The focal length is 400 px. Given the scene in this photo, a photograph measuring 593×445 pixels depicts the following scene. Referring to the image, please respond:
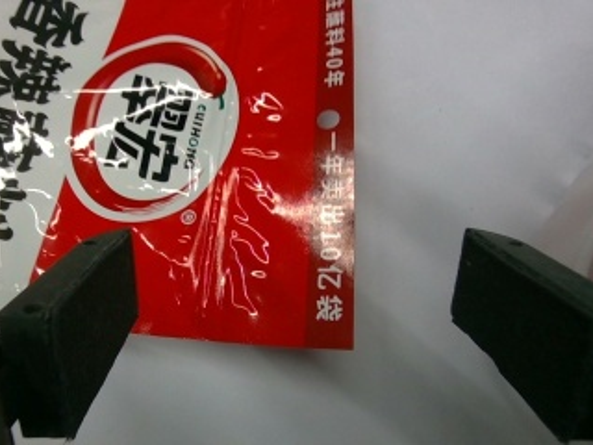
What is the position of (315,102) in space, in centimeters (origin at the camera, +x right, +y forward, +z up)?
(0.7, 14.8, 4.4)

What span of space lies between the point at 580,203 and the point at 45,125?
0.667 feet

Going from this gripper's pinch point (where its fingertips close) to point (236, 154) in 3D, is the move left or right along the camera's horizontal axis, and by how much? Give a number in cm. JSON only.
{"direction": "left", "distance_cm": 2.0}

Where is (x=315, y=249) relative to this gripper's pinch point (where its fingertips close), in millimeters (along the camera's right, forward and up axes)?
(7, 12, -2)

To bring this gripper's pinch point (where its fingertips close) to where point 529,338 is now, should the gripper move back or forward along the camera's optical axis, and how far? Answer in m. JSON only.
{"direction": "back", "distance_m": 0.035}

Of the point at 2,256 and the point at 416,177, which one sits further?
the point at 416,177

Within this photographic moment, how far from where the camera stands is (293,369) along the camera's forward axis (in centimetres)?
12.7

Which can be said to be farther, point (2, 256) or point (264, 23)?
point (264, 23)

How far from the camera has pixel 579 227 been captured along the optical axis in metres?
0.15

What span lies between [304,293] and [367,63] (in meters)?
0.11

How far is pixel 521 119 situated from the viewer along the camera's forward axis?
0.18 meters

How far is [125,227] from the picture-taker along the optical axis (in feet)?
0.43

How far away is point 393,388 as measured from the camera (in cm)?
13.0

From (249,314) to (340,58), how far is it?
0.10 meters

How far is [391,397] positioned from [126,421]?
0.265 ft

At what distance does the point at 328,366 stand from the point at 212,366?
0.04 metres

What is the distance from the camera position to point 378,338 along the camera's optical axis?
135mm

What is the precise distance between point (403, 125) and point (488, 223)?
0.05 m

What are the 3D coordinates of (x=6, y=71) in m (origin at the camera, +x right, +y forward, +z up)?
(-0.112, 0.144, 0.058)

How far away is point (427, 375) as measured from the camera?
0.436 feet

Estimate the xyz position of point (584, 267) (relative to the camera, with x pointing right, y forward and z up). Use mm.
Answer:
(87, 130, -14)

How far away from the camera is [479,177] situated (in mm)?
165

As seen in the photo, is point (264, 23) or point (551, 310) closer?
point (551, 310)

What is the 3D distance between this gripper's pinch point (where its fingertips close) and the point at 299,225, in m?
0.02

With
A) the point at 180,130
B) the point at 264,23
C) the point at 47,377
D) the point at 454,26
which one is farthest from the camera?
the point at 454,26

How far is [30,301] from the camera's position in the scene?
0.06 metres

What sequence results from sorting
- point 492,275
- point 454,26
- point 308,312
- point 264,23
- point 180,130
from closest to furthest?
point 492,275 → point 308,312 → point 180,130 → point 264,23 → point 454,26
